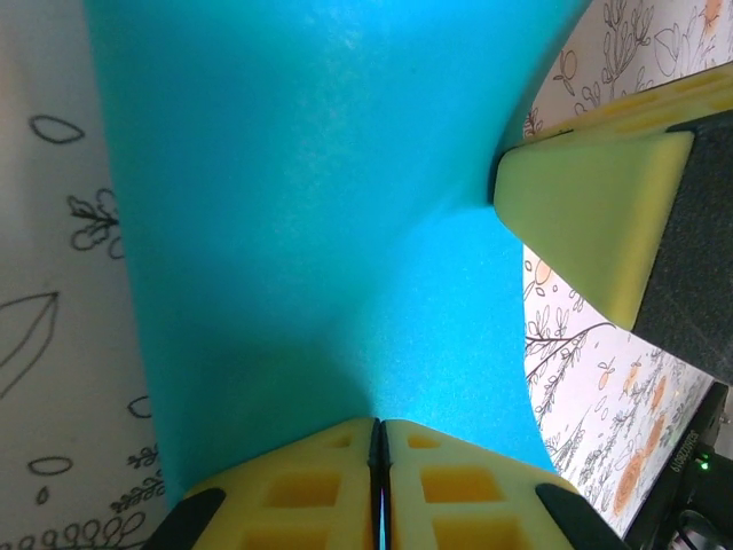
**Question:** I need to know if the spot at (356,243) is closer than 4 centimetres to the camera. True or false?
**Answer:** false

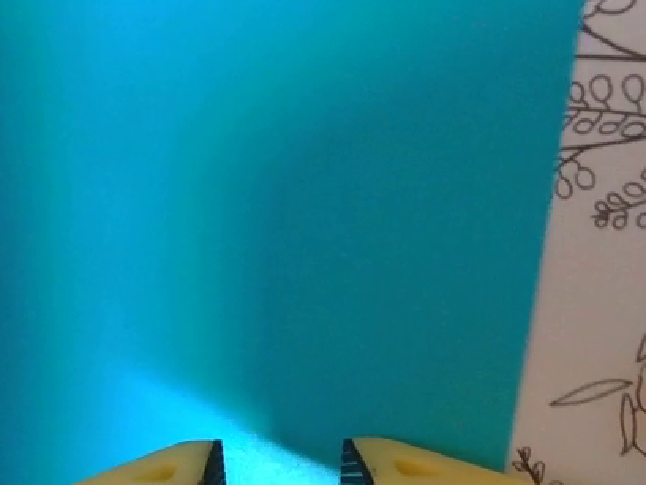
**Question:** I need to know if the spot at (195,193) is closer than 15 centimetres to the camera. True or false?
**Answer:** true

